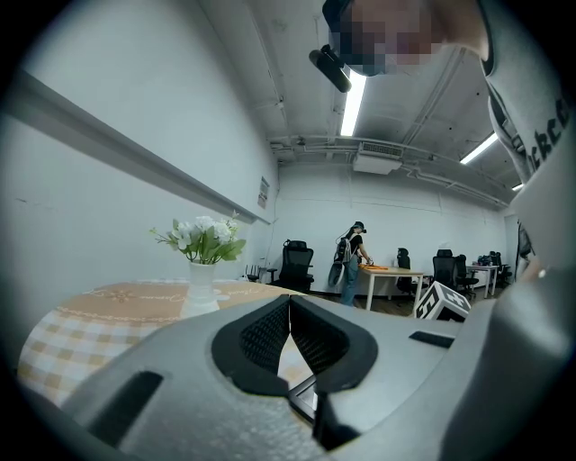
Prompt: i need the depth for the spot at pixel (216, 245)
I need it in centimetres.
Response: 24.7 centimetres

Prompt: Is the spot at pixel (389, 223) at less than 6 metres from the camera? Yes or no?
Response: Yes

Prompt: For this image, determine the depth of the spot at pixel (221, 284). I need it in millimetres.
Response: 675 millimetres

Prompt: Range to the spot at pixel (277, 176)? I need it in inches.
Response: 116.4 inches

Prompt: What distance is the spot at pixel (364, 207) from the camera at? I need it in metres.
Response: 2.567 metres

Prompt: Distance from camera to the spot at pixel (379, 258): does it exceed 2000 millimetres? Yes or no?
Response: Yes

